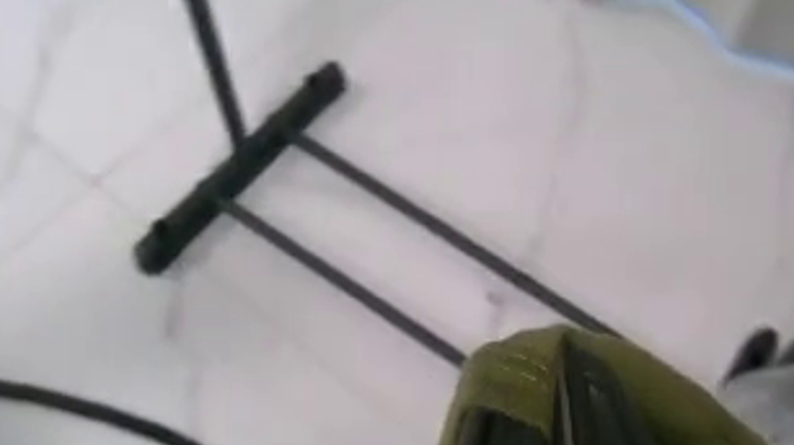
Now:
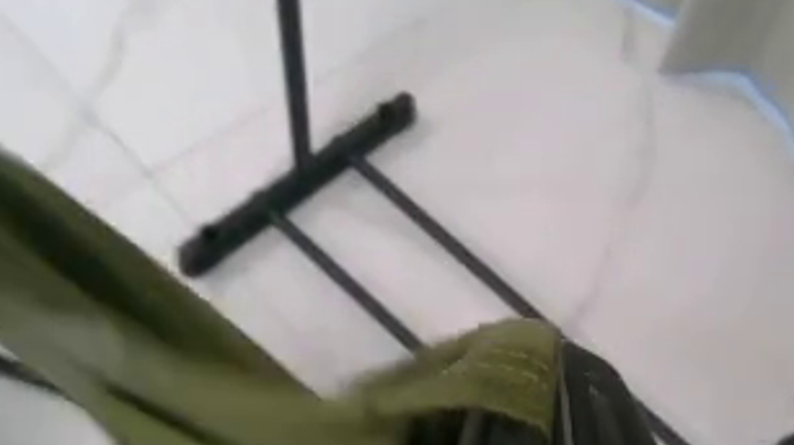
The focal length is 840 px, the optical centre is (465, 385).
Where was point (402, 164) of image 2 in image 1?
[341, 132]
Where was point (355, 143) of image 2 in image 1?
[290, 119]
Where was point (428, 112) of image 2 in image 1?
[359, 77]
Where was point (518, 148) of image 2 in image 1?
[451, 98]
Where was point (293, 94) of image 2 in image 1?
[218, 81]
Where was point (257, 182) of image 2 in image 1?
[200, 172]
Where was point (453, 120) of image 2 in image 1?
[386, 81]
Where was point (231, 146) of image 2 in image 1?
[171, 141]
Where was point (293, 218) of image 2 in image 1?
[242, 202]
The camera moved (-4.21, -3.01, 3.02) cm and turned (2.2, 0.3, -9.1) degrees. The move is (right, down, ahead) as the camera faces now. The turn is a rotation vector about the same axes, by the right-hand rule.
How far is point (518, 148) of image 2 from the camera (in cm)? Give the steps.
Match in image 1: (451, 98)
Lens distortion: small
Without the rotation = (451, 98) rotated by (-2.2, -0.3, 9.1) degrees = (489, 134)
Disparity in x = 489 - 518 = -29 px
Pixels from centre = 489 - 465 = 24 px
Depth = (focal length × move right - pixels from centre × move ahead) / disparity = (840 × (-4.21) - 24 × 3.02) / (-29) = (-3536.4 - 72.48) / (-29) = -3608.88 / (-29) = 124.4 cm
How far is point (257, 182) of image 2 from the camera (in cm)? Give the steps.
Match in image 1: (200, 172)
Lens distortion: small
Without the rotation = (200, 172) rotated by (-2.2, -0.3, 9.1) degrees = (232, 166)
Disparity in x = 232 - 257 = -25 px
Pixels from centre = 232 - 465 = -233 px
Depth = (focal length × move right - pixels from centre × move ahead) / disparity = (840 × (-4.21) - (-233) × 3.02) / (-25) = (-3536.4 - (-703.66)) / (-25) = -2832.74 / (-25) = 113.3 cm
